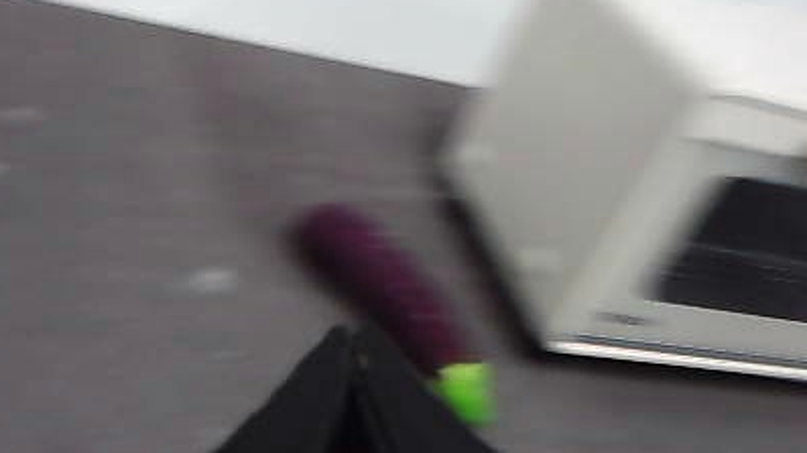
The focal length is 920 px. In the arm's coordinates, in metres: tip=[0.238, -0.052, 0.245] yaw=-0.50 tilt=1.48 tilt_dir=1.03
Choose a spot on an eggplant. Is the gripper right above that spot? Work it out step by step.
Eggplant: at (389, 289)
Going straight down, the gripper lands: below the image
Gap right in the image ≈ 0.088 m
Gap up in the image ≈ 0.332 m
Image right, in the arm's axes = (cos(yaw), sin(yaw)) = (cos(-0.50), sin(-0.50)) = (0.878, -0.479)
Image up, in the arm's axes = (-sin(yaw), cos(yaw)) = (0.479, 0.878)
Move = gap right · image right + gap up · image up = 0.088 · (0.878, -0.479) + 0.332 · (0.479, 0.878) = (0.236, 0.249) m
Goal = tip + move = (0.238, -0.052) + (0.236, 0.249) = (0.474, 0.197) m
Length of the move = √(0.236² + 0.249²) = 0.343 m
Lined up (within 0.02 m)? 0.343 ≥ 0.02, so no
